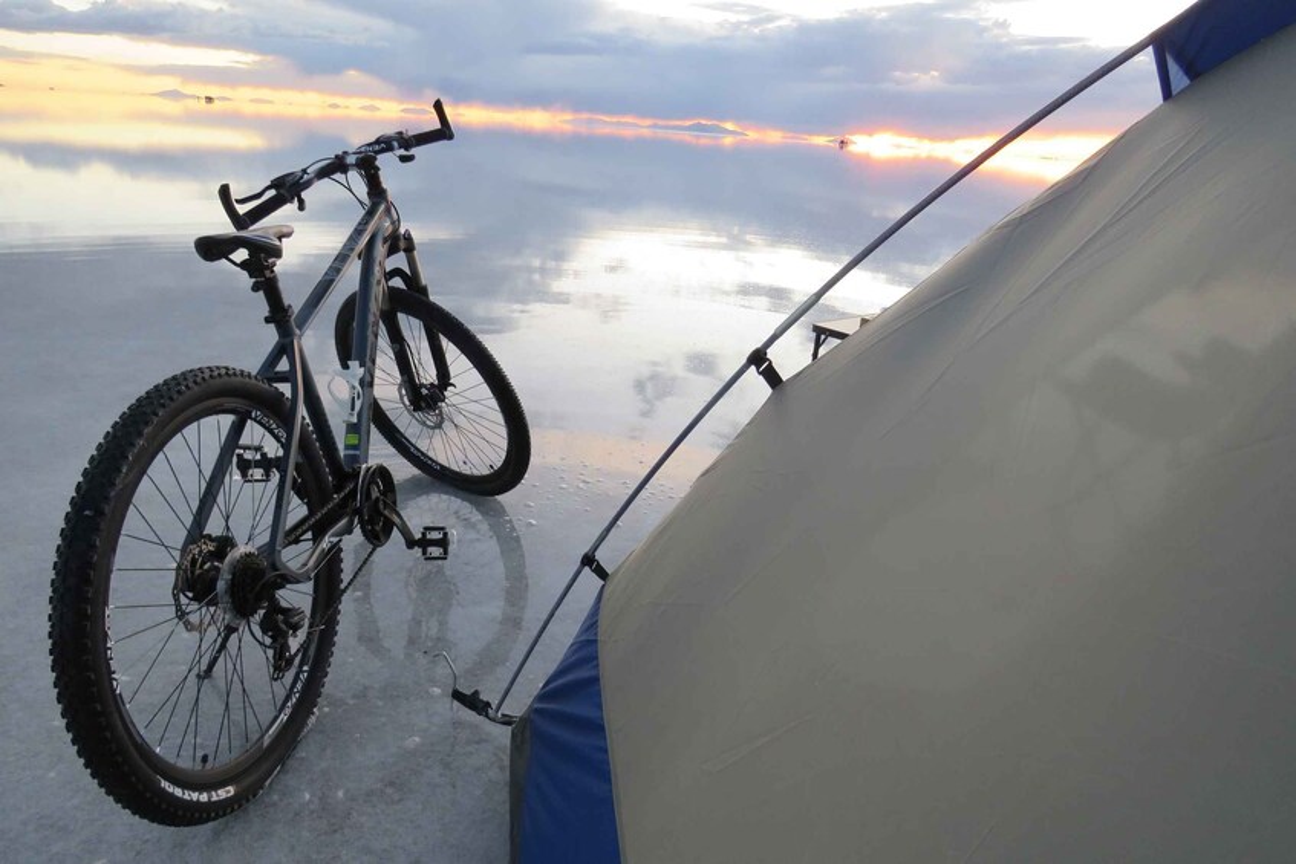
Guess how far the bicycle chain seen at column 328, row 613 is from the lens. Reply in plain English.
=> That's 1.56 meters.
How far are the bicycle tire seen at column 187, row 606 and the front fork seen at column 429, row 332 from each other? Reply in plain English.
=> Straight line: 0.97 meters.
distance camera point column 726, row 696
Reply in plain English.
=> I'd say 1.07 meters.
